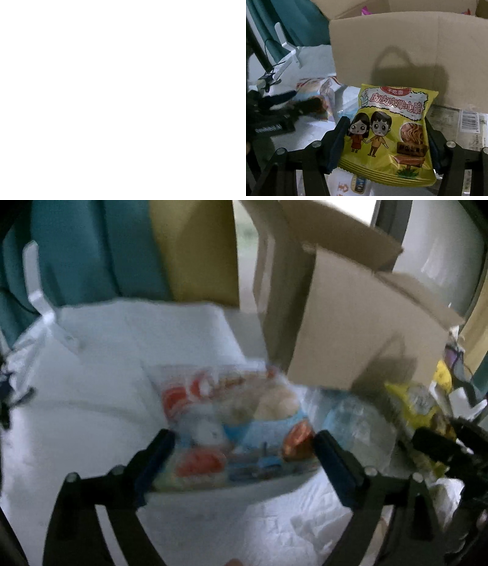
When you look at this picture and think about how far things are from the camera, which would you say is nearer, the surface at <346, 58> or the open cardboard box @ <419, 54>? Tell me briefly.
The open cardboard box @ <419, 54>, I think.

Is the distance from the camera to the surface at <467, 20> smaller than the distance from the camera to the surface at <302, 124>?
Yes.

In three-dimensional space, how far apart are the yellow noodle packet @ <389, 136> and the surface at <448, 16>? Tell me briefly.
Close to 0.123 m.

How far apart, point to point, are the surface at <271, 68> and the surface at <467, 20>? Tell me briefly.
I get 0.659 m.

